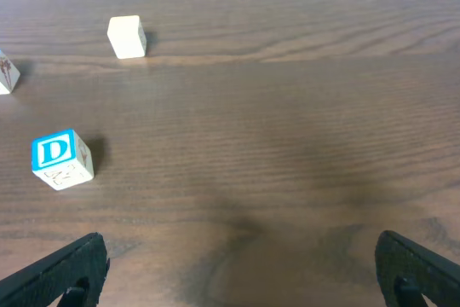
Would a move to the left bring the gripper in line with the block at column 62, row 166? (yes/no)
=> Yes.
Suppose you drive the end effector forward by 80 mm. Would you still come up short of the block at column 62, row 166? (yes/no)
=> Yes.
